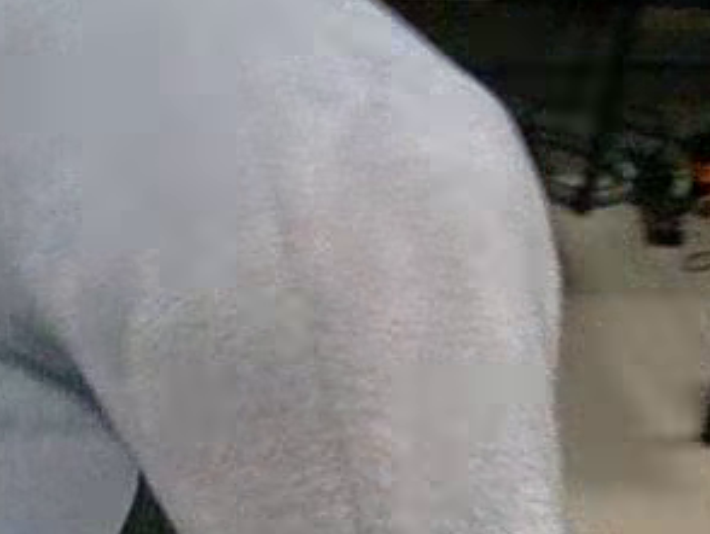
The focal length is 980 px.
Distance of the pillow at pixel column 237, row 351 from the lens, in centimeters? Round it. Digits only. 6
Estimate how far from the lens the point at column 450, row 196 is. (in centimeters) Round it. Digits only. 7
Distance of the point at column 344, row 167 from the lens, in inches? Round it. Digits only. 3
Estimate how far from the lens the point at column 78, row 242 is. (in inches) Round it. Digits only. 3
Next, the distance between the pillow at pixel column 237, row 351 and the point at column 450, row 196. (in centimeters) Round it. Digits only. 2
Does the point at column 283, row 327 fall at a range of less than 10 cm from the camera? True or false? True
